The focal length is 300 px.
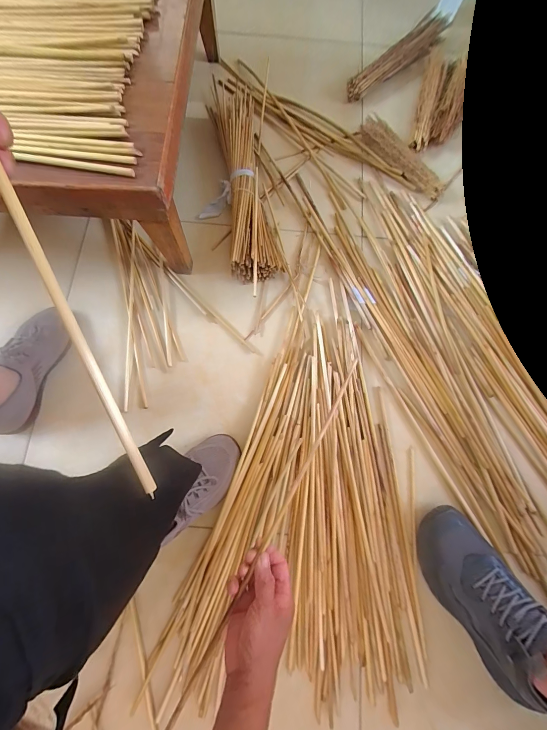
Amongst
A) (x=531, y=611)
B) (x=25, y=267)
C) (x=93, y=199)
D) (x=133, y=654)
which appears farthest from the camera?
(x=25, y=267)

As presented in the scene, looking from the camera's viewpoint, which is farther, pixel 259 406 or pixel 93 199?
pixel 259 406

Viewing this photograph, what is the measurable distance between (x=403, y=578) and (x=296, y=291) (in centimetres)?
54.5

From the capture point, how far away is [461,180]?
70.5 centimetres

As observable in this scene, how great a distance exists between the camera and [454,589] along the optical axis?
474 mm

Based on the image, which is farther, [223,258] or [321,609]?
[223,258]

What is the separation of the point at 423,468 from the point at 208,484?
1.263 ft

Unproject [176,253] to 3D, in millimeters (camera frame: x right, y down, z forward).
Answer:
(-179, -205, 535)

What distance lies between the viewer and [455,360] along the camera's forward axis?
586 millimetres

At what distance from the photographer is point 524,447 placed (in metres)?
0.563

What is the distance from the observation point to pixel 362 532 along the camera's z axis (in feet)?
1.687

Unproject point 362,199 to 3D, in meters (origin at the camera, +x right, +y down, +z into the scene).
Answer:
(0.204, -0.380, 0.677)

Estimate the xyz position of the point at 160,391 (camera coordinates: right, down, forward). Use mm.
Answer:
(-216, 49, 564)

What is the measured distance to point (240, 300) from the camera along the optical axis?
0.611 meters

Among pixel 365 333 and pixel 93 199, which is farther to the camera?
pixel 365 333

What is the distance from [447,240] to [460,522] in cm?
55.2

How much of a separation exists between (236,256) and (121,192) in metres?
0.217

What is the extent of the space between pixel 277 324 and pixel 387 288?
23.9cm

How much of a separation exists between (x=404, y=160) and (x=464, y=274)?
11.62 inches

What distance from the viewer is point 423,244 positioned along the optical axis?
642mm

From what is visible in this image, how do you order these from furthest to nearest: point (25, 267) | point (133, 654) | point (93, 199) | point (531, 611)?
1. point (25, 267)
2. point (133, 654)
3. point (531, 611)
4. point (93, 199)

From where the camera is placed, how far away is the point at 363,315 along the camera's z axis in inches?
24.04

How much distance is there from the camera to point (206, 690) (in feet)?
1.526
